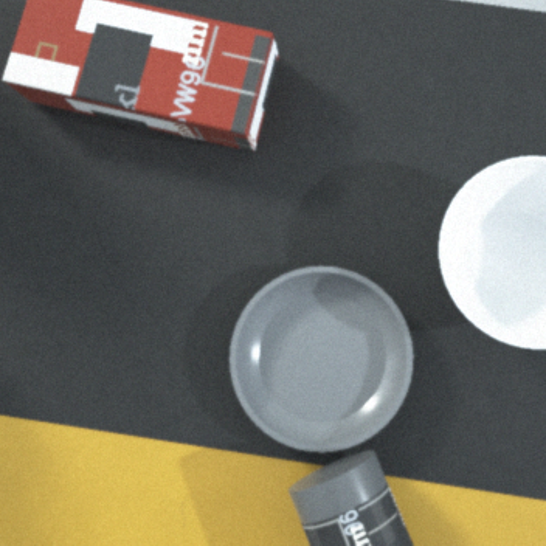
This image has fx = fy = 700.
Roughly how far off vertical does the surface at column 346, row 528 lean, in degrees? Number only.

86

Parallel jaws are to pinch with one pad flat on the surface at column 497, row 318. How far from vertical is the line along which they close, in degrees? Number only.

63

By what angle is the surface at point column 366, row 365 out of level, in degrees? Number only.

0

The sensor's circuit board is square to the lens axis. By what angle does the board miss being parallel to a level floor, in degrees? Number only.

8

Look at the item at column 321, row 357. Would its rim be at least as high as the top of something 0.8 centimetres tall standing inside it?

yep

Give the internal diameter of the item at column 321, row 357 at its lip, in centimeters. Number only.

8.4

